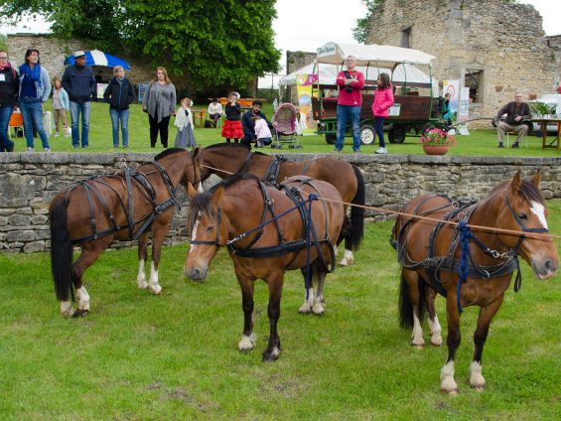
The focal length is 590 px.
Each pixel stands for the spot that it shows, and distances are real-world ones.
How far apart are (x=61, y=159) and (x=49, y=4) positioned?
1126 inches

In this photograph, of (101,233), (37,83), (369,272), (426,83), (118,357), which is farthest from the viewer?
(426,83)

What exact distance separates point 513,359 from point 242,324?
9.03 ft

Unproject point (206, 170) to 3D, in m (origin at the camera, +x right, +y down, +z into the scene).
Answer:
(-1.06, -0.57, 8.38)

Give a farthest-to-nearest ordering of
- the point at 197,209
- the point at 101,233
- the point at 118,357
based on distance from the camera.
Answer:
the point at 101,233 → the point at 118,357 → the point at 197,209

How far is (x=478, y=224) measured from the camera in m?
4.43

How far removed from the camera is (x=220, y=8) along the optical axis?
3221 centimetres

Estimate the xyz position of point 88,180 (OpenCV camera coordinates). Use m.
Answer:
(-2.15, -0.34, 6.64)

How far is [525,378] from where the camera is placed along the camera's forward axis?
4.92 metres

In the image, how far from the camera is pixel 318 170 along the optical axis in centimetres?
862

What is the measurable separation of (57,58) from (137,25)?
494 cm

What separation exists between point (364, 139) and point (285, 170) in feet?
27.4

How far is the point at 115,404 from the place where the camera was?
4.52m

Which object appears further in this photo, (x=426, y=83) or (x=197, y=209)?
(x=426, y=83)

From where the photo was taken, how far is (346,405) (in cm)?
456

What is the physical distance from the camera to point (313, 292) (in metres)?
6.83

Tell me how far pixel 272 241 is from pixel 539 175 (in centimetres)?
225

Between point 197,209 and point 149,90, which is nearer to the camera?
point 197,209

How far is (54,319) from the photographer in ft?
21.4

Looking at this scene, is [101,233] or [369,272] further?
[369,272]

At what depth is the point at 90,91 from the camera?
11.3 metres

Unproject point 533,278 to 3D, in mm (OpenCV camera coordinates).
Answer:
(3454, 928, 7925)

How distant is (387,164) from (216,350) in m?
6.59
